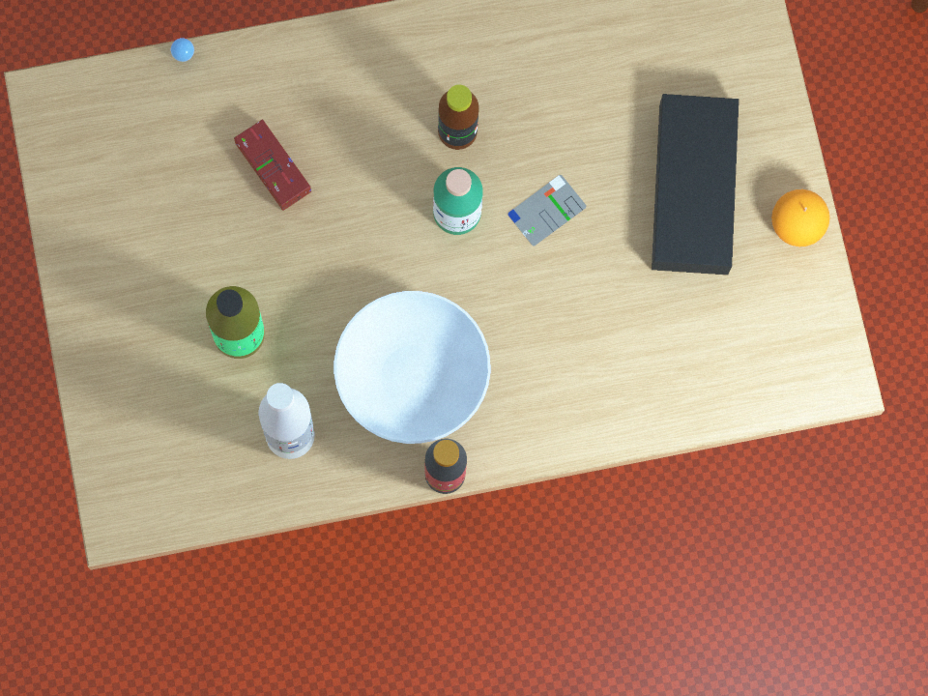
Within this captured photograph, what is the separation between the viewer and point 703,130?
312.7 cm

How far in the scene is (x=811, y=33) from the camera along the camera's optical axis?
4.03 m

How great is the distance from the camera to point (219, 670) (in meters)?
3.79

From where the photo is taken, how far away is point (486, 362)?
304.5 cm

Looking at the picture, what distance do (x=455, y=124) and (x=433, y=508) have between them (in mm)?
939

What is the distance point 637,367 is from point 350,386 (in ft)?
1.17

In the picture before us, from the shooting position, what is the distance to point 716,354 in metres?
3.11

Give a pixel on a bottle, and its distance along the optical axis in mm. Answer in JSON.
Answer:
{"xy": [446, 466], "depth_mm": 2934}

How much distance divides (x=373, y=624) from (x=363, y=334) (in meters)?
0.85

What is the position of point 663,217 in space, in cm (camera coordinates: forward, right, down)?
(310.0, 24.7, -16.1)

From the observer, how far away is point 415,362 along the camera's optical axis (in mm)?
3094

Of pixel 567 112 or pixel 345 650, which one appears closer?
pixel 567 112

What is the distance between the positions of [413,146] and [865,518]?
1101mm

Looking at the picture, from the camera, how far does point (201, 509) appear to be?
305.2 centimetres

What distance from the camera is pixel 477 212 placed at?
3076 millimetres

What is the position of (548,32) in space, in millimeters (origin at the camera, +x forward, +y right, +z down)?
(3198, 108, -402)

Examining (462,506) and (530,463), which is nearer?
(530,463)
